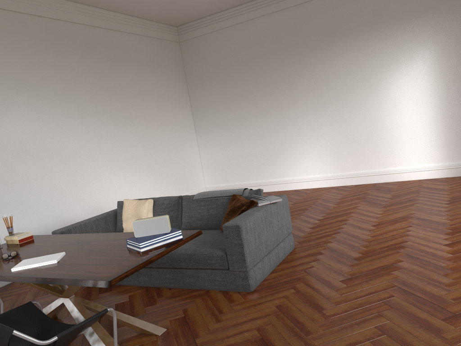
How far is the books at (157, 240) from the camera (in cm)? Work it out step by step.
Opposite edges: (126, 243), (182, 235)
True size ≈ 42.4 cm
Size in the image = √((182 - 126)² + (243 - 235)²) = 57 px
Focal length ≈ 400 px
Distance from the camera = focal length × true size / size in the image = 400 × 42.4 / 57 = 297.5 cm
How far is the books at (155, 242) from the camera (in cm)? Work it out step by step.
Opposite edges: (126, 245), (182, 237)
True size ≈ 42.8 cm
Size in the image = √((182 - 126)² + (245 - 237)²) = 57 px
Distance from the camera = focal length × true size / size in the image = 400 × 42.8 / 57 = 300.4 cm
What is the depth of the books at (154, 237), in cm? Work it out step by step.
Opposite edges: (127, 243), (181, 231)
True size ≈ 41.9 cm
Size in the image = √((181 - 127)² + (243 - 231)²) = 55 px
Distance from the camera = focal length × true size / size in the image = 400 × 41.9 / 55 = 304.7 cm
